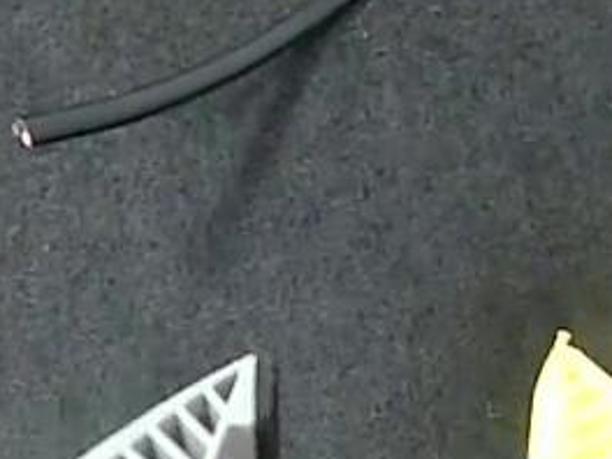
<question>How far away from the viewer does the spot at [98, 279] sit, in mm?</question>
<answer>Approximately 190 mm</answer>
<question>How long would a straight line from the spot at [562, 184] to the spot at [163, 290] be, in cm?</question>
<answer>Approximately 7.2 cm</answer>
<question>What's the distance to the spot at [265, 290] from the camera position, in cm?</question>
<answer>Approximately 18.2 cm</answer>
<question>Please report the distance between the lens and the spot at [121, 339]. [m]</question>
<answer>Approximately 0.185 m</answer>
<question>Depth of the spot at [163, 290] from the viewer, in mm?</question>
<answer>Approximately 187 mm</answer>
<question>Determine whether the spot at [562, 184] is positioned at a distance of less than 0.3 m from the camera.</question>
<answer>Yes</answer>
